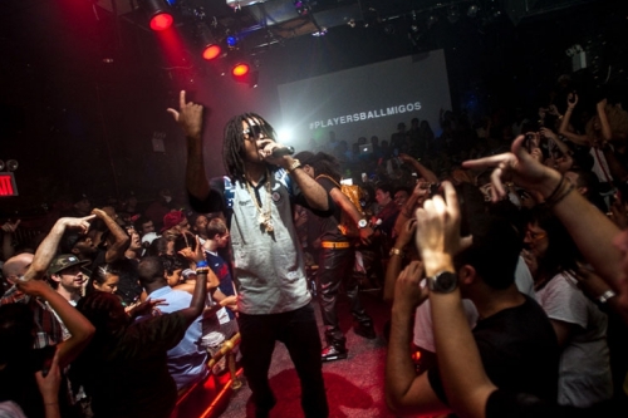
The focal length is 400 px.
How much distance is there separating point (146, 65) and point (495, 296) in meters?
11.9

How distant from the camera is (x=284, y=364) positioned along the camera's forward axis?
15.2 ft

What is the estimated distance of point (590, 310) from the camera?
2017 millimetres

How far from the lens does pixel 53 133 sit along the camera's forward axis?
8675mm

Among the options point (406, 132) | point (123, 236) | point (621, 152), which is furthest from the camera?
point (406, 132)

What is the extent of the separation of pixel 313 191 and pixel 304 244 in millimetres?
5699

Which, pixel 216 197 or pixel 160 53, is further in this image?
pixel 160 53

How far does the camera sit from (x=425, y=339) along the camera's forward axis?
2.14 m

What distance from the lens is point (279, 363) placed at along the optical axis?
4671 mm

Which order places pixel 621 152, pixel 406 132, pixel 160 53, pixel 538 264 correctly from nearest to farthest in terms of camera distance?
pixel 538 264 < pixel 621 152 < pixel 160 53 < pixel 406 132

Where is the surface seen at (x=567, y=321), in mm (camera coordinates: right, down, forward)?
(1275, 571, 1974)

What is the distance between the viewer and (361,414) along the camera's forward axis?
3492mm

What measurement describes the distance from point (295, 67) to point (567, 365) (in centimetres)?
1735

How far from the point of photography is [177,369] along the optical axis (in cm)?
372

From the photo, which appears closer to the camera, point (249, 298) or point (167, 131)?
point (249, 298)

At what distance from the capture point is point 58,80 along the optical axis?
348 inches

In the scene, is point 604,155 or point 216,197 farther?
point 604,155

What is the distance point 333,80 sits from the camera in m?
16.5

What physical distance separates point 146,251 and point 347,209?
14.6ft

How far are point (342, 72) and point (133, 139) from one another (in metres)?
8.95

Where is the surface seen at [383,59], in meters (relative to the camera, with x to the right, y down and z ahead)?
(2.82, -6.04, 16.31)

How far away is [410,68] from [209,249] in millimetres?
12938

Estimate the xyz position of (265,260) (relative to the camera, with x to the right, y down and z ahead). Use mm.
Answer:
(-327, 350, 2688)
